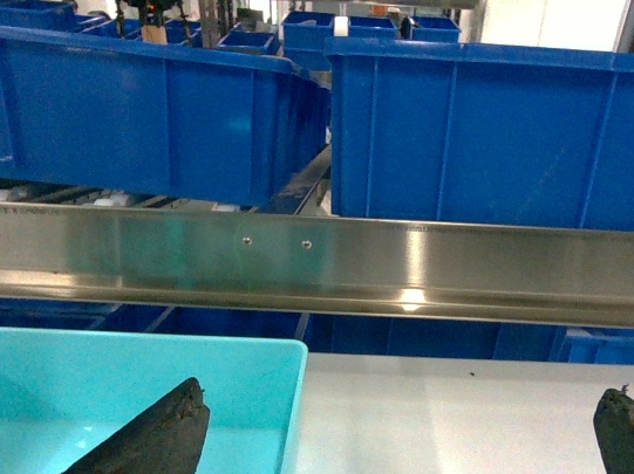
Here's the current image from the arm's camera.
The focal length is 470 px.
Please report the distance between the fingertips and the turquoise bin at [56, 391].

roughly 426 millimeters

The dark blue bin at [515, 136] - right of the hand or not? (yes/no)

Yes

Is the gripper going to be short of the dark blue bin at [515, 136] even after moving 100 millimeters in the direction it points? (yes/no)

Yes

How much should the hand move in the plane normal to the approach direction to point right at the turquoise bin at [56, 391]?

Left by 282 millimeters, down by 218 millimeters

